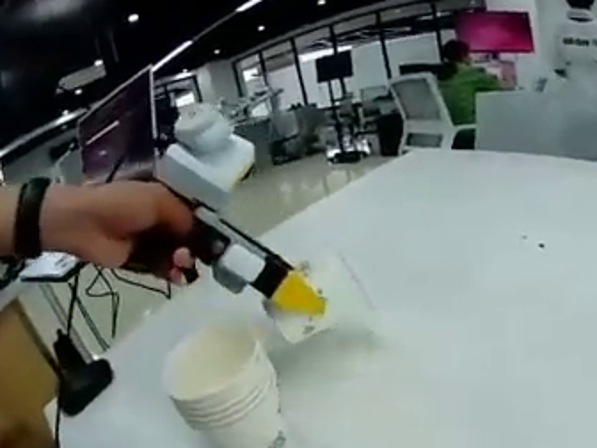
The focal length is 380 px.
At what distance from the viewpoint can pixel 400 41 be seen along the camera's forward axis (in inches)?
190.49

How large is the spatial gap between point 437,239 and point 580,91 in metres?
1.799

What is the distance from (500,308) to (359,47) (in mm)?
5550

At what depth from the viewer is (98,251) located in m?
0.263

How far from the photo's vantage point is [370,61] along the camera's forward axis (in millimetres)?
5146

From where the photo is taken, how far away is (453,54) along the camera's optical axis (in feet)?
6.879

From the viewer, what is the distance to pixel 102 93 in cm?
535.6

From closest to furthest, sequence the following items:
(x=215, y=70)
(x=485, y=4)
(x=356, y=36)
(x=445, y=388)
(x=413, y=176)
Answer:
(x=445, y=388)
(x=413, y=176)
(x=485, y=4)
(x=356, y=36)
(x=215, y=70)

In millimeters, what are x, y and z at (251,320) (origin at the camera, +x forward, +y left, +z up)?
(467, 62, -122)

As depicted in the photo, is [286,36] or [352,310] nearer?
[352,310]

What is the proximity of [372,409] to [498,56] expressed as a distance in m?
3.006

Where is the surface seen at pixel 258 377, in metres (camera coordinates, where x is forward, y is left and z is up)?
(0.219, 0.027, -0.094)

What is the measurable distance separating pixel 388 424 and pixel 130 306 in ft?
8.534

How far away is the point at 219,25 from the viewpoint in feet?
15.787

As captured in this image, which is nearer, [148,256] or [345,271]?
[148,256]

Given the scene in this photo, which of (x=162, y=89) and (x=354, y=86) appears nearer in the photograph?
(x=354, y=86)

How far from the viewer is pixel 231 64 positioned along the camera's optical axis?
605.7 centimetres

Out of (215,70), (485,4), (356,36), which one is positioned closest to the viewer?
(485,4)

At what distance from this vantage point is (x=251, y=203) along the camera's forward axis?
3900mm

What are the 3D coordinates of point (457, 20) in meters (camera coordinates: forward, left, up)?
(2.341, -1.064, 1.607)

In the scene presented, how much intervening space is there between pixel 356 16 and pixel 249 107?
204.9 cm

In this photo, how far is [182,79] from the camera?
596.9 centimetres

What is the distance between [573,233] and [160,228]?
21.47 inches
